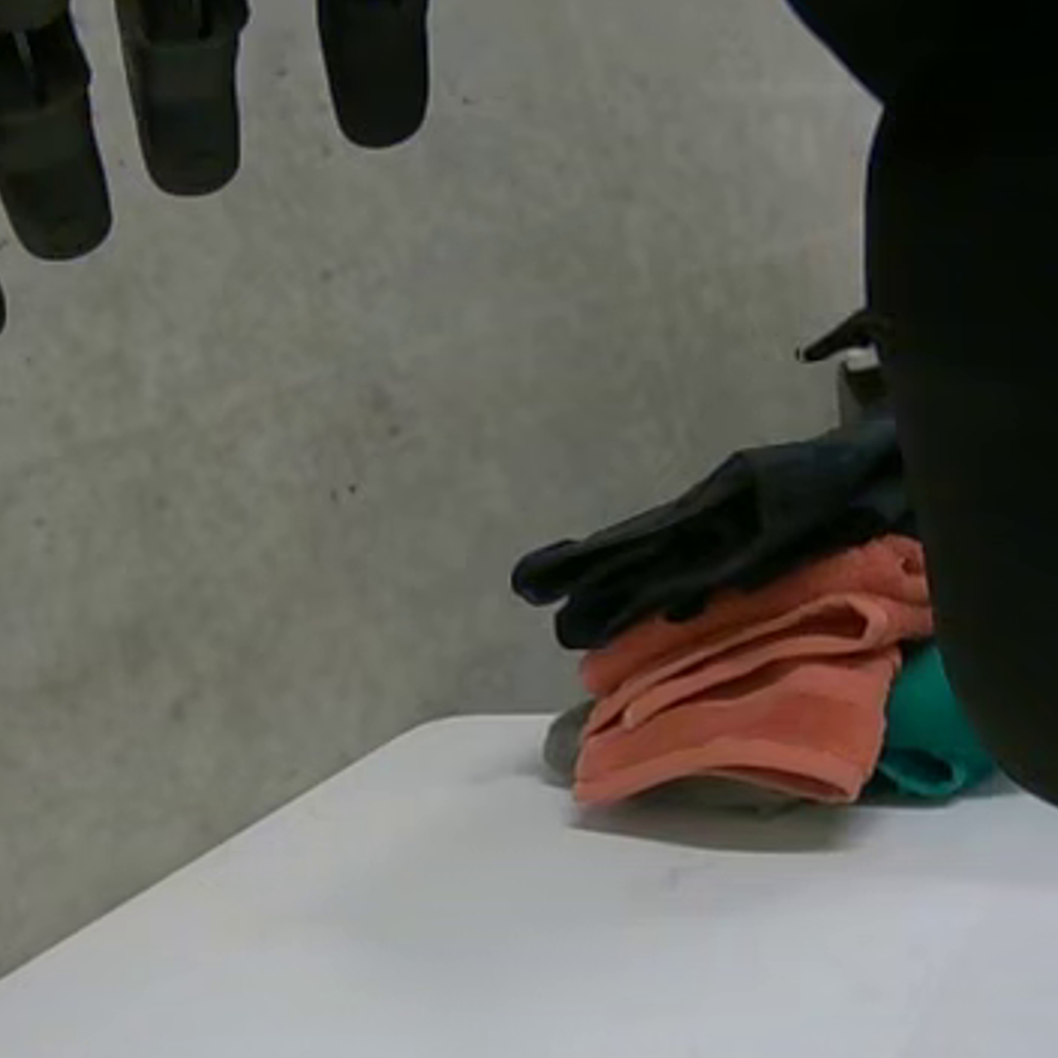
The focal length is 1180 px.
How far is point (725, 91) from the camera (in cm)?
144.3
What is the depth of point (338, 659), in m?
0.956
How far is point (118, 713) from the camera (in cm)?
81.1
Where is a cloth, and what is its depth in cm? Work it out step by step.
Location: (933, 758)
Opposite edges: (893, 683), (950, 796)
Size in pixels = sqrt((950 - 893)**2 + (796 - 683)**2) = 127 px
Actual size ~ 6.5 cm
Distance = focal length * actual size / size in pixels = 1180 * 6.5 / 127 = 60.4 cm
